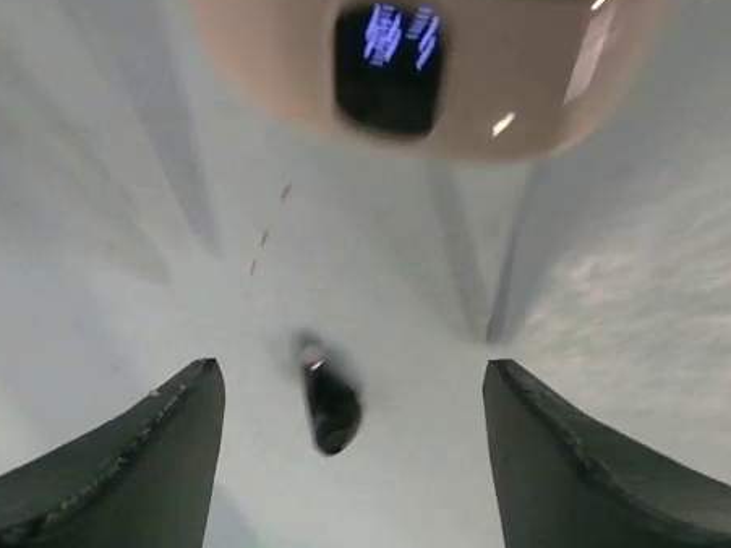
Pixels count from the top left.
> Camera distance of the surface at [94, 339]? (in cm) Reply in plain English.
The distance from the camera to the surface at [94, 339] comes out to 19.8 cm.
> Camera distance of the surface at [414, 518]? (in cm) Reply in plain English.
The distance from the camera to the surface at [414, 518] comes out to 24.7 cm.
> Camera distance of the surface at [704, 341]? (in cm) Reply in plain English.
The distance from the camera to the surface at [704, 341] comes out to 13.6 cm.
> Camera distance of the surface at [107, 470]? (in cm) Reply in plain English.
The distance from the camera to the surface at [107, 470] comes out to 8.6 cm.
